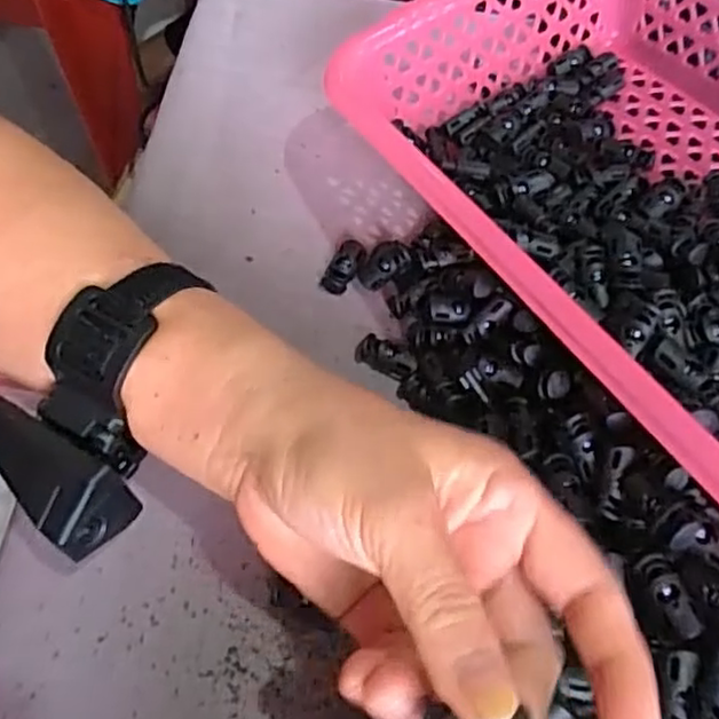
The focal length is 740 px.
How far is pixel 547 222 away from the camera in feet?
1.103

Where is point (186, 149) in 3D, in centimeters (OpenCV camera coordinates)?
(-9.6, -12.1, 39.2)

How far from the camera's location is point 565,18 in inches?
15.48

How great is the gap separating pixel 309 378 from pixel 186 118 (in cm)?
22.3

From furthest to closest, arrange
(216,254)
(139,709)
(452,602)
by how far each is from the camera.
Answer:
(216,254) > (139,709) > (452,602)

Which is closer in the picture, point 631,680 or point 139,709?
point 631,680

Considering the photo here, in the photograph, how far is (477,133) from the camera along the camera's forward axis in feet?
1.255

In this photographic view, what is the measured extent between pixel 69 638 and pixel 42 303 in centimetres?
12.4

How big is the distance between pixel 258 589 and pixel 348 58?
23.6 centimetres

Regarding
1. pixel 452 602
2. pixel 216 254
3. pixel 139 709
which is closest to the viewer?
pixel 452 602

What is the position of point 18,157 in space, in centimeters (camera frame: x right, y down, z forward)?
(-15.2, -9.4, 31.6)

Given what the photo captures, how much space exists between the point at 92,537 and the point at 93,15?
69.1 centimetres

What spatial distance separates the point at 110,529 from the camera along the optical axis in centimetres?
28.7

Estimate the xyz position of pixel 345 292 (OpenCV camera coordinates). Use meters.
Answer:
(-0.007, -0.038, 0.363)

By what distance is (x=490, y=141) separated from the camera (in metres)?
0.378

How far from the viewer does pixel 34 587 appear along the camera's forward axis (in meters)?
0.303

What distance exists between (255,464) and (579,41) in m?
0.319

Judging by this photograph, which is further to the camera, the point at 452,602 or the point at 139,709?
the point at 139,709

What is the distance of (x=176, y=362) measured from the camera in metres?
0.265

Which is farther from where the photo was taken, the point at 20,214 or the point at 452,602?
the point at 20,214

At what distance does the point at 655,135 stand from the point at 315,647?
296mm

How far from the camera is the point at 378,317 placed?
36.2cm

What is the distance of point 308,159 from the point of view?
39.6cm
